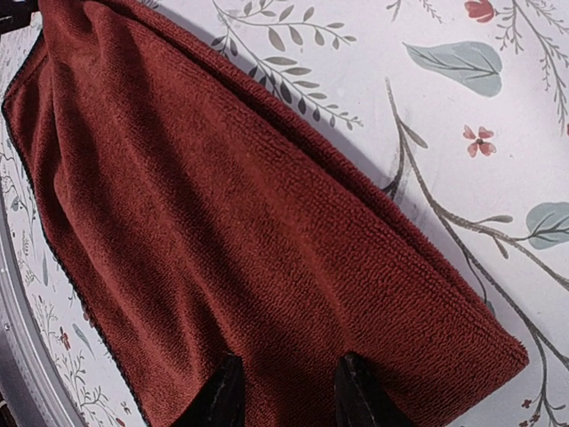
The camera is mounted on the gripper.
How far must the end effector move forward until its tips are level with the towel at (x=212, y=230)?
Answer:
About 2.9 cm.
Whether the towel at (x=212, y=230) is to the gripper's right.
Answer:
No.
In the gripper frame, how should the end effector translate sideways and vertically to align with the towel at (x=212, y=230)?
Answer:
2.7 cm left, then 3.7 cm up.
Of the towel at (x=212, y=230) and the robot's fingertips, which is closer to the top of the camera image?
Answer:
The towel at (x=212, y=230).
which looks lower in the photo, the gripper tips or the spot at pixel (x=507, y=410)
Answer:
The spot at pixel (x=507, y=410).
